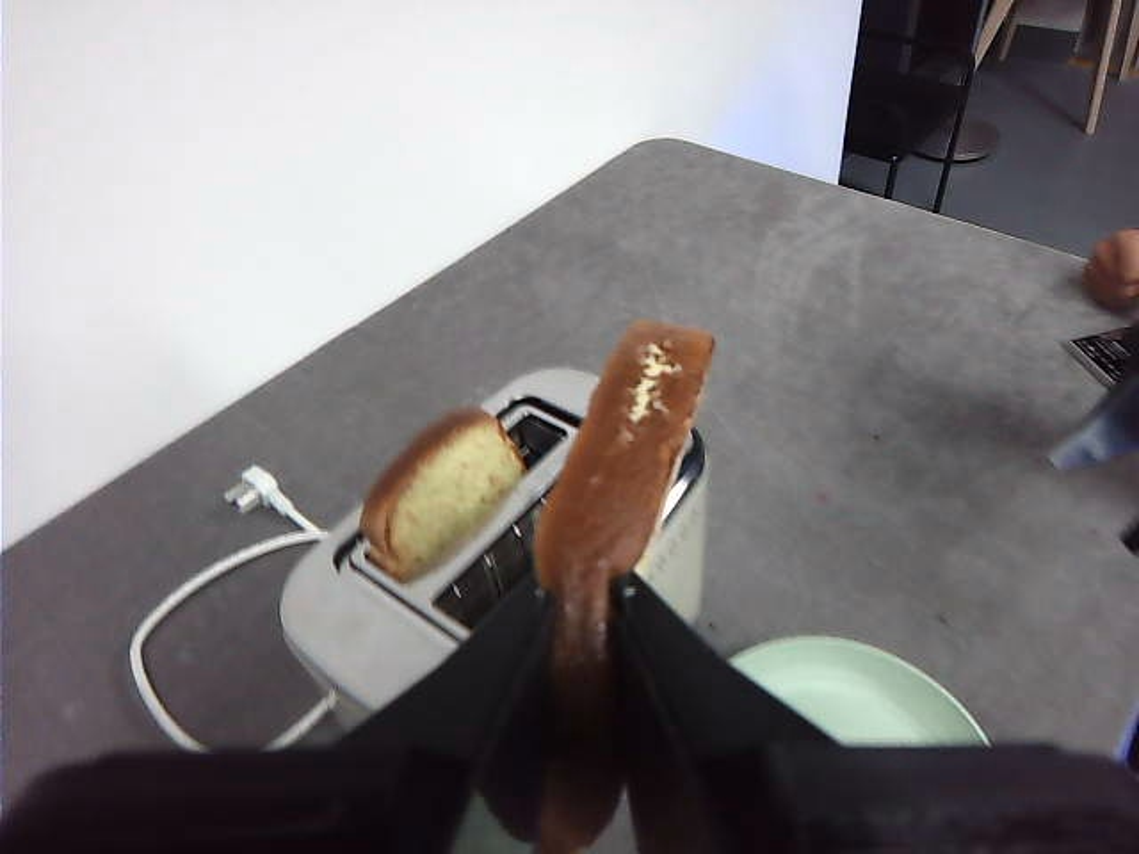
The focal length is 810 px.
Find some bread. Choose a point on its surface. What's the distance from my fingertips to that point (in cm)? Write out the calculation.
Where the fingertips would meet: pixel (581, 591), depth ~ 13.3 cm
Bread: pixel (460, 467), depth ~ 45.4 cm
Ahead = object depth - fingertip depth = 45.4 - 13.3 = 32.1 cm
Right of the fingertips ~ -6.9 cm
Down from the fingertips ~ -0.5 cm
Total distance = sqrt(ahead**2 + right**2 + down**2) = sqrt(32.1**2 + (-6.9)**2 + (-0.5)**2) = 32.8 cm
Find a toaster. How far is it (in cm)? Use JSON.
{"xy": [369, 632], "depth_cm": 41.3}
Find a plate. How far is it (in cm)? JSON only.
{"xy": [864, 694], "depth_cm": 54.5}
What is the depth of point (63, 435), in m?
0.717
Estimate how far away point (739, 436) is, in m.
0.738
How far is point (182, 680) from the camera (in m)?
0.614
